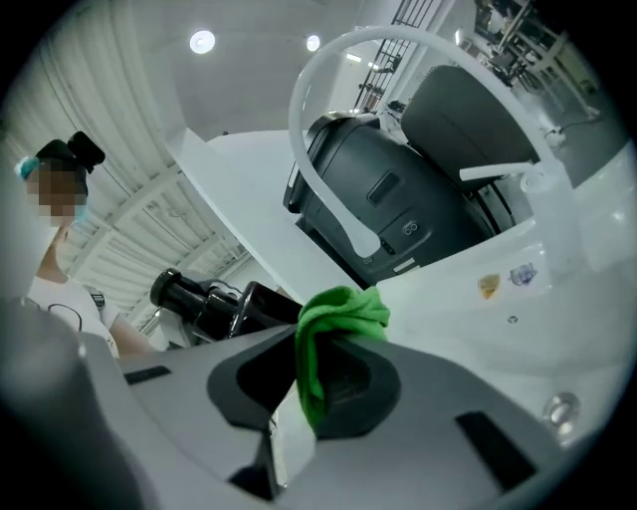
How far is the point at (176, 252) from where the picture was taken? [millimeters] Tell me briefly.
Along the camera's viewing axis, the point at (176, 252) is 2177 mm out.
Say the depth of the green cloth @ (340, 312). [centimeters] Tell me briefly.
Measured from the camera, the green cloth @ (340, 312) is 9.0 cm away.
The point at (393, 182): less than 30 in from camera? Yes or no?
Yes.
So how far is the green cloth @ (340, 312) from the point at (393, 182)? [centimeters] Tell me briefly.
The 3D distance between the green cloth @ (340, 312) and the point at (393, 182) comes to 48.4 cm.
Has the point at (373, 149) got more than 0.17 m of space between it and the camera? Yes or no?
Yes.
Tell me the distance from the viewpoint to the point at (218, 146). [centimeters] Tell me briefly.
The point at (218, 146) appears at a camera distance of 194.6 cm.
